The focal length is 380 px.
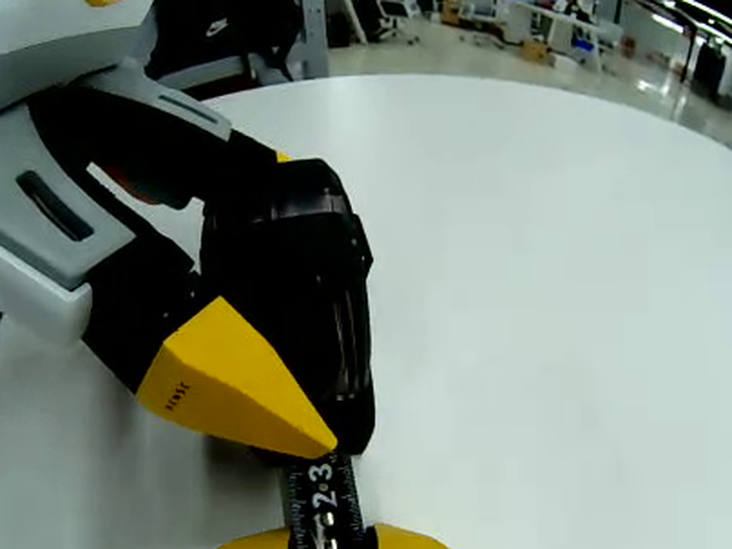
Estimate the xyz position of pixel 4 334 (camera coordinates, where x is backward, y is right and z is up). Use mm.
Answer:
(-172, -244, -28)

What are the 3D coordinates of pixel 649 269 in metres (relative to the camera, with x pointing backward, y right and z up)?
(-0.215, 0.198, 0.013)

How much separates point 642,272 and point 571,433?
142 millimetres

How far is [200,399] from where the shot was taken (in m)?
0.080

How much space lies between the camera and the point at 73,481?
116 mm

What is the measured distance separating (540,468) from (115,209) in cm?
17.3

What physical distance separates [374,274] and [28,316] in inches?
6.21

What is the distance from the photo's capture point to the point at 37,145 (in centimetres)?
7.6

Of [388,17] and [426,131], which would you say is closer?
[426,131]

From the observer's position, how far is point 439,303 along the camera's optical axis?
186 mm

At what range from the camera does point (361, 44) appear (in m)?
3.218

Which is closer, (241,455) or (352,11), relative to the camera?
(241,455)

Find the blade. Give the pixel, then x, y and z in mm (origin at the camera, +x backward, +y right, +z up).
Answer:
(323, 506), at (-100, -12, -70)

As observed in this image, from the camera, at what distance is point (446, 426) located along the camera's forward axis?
142 millimetres

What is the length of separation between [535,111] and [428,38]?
377.5 centimetres

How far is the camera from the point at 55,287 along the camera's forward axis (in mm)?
62

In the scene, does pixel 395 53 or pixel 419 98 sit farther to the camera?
pixel 395 53

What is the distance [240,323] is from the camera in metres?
0.089
